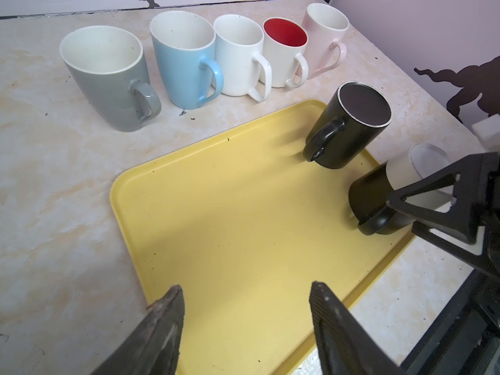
Operator: If I flick the mug sideways toward whichever left-or-right border of the image is closest, does it go right or left? Return JSON.
Robot: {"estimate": "right"}
Operator: Sharing only one half of the picture, left or right, which half would mostly leave out the mug? Return JSON.
Robot: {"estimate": "left"}
